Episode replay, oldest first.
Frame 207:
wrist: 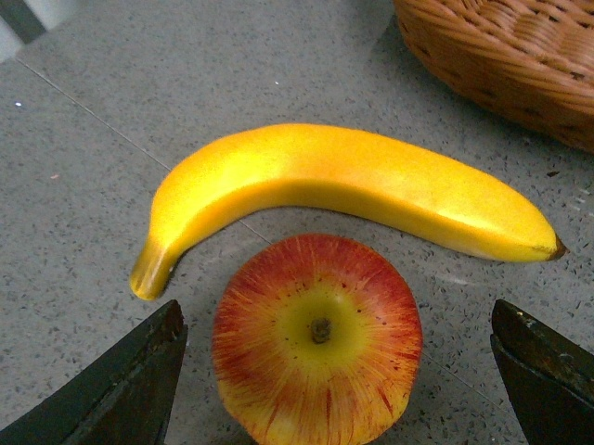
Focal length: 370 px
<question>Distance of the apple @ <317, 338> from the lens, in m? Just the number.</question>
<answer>0.106</answer>
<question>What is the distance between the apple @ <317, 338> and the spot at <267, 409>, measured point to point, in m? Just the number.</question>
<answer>0.023</answer>
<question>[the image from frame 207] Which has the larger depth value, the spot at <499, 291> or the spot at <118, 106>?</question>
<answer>spot at <118, 106></answer>
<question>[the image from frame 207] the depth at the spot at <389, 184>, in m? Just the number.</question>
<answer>0.163</answer>
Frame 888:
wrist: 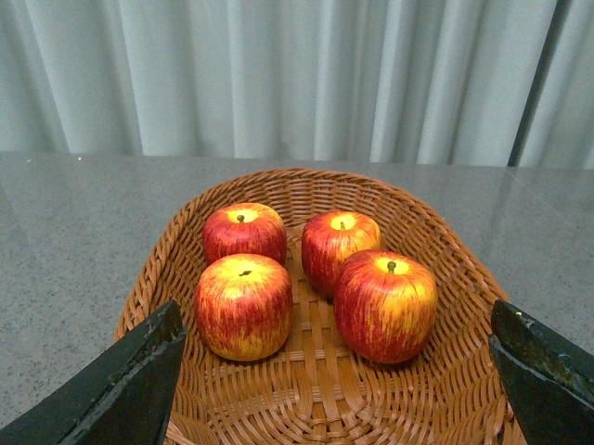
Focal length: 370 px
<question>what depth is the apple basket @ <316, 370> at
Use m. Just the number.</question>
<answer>0.252</answer>
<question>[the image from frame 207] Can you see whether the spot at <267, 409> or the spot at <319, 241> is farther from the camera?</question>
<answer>spot at <319, 241></answer>
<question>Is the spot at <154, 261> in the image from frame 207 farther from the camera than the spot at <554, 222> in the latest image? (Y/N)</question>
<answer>N</answer>
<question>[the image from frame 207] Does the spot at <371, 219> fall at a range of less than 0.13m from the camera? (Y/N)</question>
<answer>N</answer>
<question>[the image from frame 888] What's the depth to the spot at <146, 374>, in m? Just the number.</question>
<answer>0.077</answer>
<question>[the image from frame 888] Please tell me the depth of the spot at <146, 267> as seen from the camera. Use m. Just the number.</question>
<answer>0.264</answer>
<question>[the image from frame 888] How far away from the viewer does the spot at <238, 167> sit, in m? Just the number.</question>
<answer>0.614</answer>
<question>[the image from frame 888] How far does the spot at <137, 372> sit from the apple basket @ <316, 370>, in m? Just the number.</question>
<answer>0.197</answer>
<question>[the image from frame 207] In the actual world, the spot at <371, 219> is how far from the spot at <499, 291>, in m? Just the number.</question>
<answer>0.069</answer>
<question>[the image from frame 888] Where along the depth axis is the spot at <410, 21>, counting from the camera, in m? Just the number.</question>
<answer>0.552</answer>
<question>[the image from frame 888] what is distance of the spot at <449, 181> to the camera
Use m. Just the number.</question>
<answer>0.584</answer>
